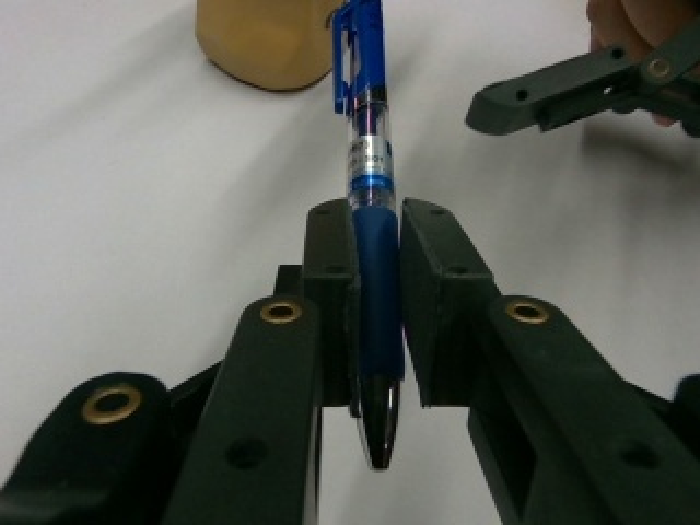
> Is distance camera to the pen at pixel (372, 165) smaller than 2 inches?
No
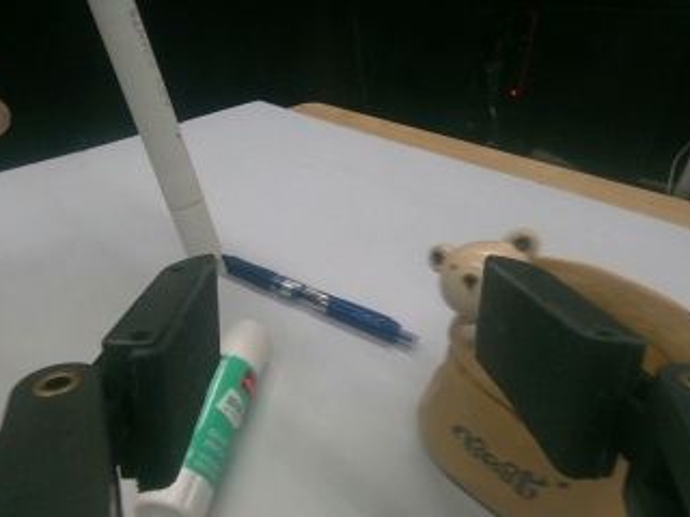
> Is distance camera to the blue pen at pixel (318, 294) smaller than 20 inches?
Yes
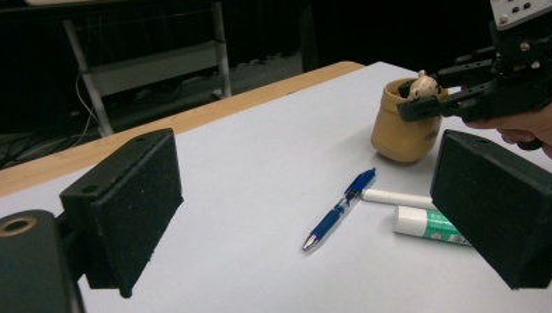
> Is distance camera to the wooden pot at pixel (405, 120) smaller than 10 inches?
No
